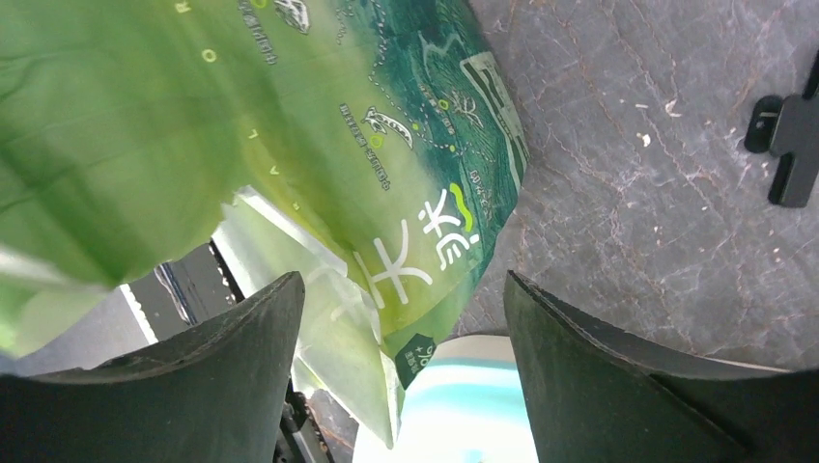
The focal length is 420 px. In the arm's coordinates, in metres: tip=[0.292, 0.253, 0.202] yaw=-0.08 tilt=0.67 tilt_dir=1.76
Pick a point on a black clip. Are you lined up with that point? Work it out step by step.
Black clip: at (783, 127)
Where the gripper would land if lowered straight down: (454, 199)
Offset right in the image ~ 0.203 m
Offset up in the image ~ 0.052 m
Image right, in the arm's axes = (cos(yaw), sin(yaw)) = (cos(-0.08), sin(-0.08)) = (0.997, -0.080)
Image up, in the arm's axes = (-sin(yaw), cos(yaw)) = (0.080, 0.997)
Move = offset right * image right + offset up * image up = 0.203 * (0.997, -0.080) + 0.052 * (0.080, 0.997) = (0.207, 0.036) m
Goal = tip + move = (0.292, 0.253) + (0.207, 0.036) = (0.499, 0.289) m
Length of the move = sqrt(0.207**2 + 0.036**2) = 0.210 m
Lined up (within 0.02 m)? 0.210 >= 0.02, so no
